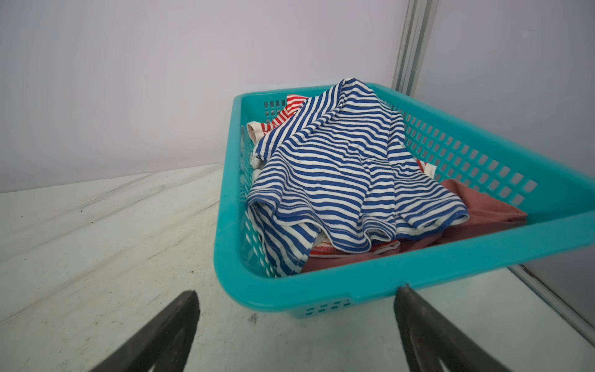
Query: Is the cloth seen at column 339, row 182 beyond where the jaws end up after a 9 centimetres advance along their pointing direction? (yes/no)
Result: Yes
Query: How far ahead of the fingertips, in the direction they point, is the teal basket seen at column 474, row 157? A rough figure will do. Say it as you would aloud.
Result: Fifteen centimetres
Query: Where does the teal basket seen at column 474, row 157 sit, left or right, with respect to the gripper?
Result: Right
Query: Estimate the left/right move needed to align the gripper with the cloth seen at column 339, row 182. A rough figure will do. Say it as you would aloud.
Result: Right: five centimetres
